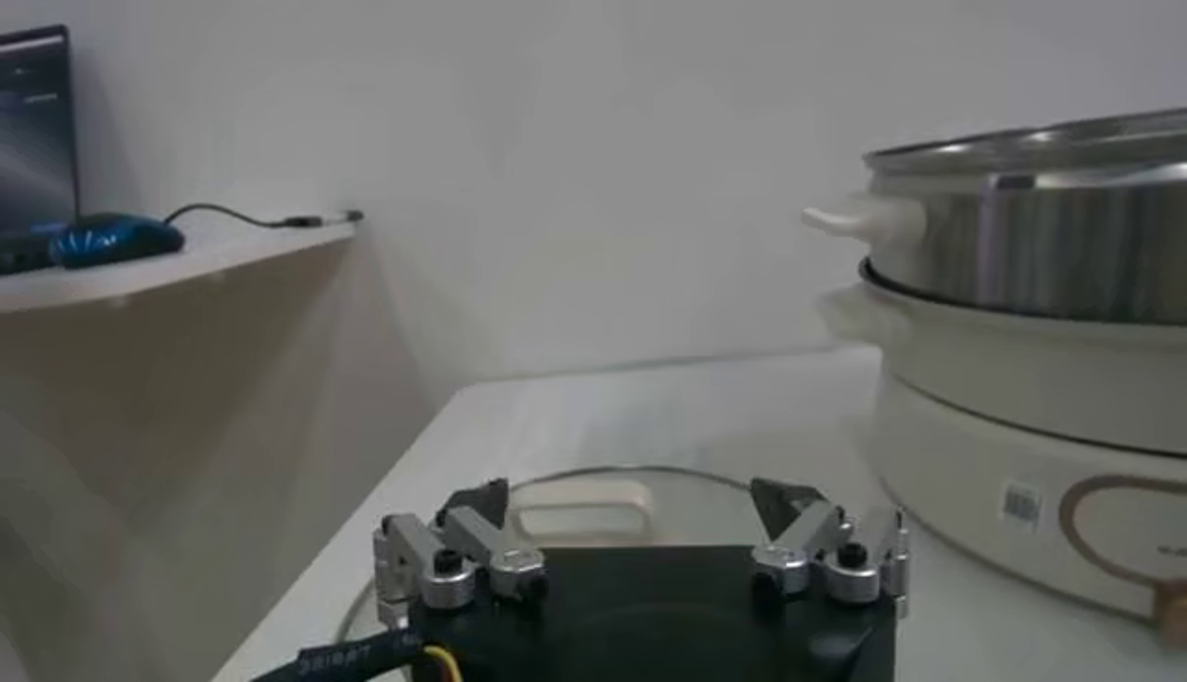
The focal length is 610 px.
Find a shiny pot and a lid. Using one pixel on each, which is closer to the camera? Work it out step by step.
Shiny pot: pixel (1015, 221), depth: about 26.6 cm
Lid: pixel (1139, 138), depth: about 23.0 cm
Depths: 23.0 < 26.6
Answer: lid
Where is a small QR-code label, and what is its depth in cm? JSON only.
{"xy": [1021, 512], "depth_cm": 29.4}
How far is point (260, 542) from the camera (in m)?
0.828
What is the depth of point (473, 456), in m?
0.546
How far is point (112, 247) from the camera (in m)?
0.447
